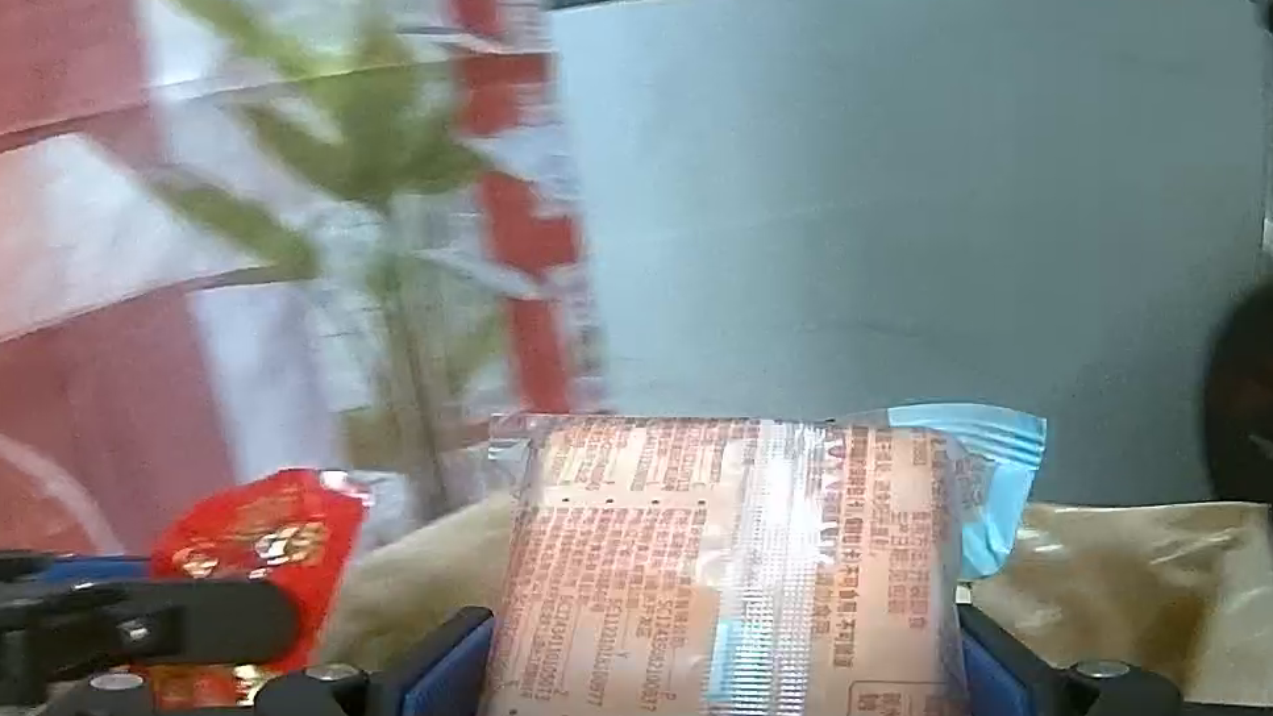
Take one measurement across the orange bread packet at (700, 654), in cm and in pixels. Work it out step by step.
Actual span: about 5.7 cm
Edge pixels: (494, 651), (961, 658)
Apparent span = sqrt((961 - 494)^2 + (658 - 651)^2) = 467 px
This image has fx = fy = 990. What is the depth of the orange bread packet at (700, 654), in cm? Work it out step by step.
Depth = focal length * actual span / apparent span = 990 * 5.7 / 467 = 12.1 cm
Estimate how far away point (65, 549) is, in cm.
54.3
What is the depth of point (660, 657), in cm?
11.3
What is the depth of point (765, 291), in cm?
126.2
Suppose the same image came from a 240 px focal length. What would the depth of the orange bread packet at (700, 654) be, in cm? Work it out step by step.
Depth = focal length * actual span / apparent span = 240 * 5.7 / 467 = 2.9 cm
